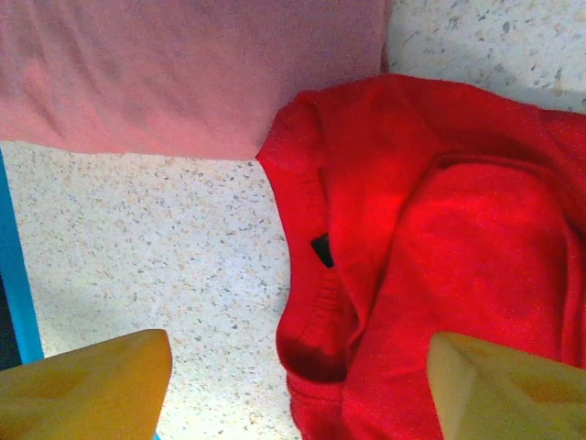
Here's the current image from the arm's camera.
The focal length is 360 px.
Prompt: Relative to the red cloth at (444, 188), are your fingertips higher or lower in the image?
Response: lower

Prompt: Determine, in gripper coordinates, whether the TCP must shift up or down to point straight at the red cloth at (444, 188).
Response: up

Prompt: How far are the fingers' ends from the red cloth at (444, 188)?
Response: approx. 87 millimetres

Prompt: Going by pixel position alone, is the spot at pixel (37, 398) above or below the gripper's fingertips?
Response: below

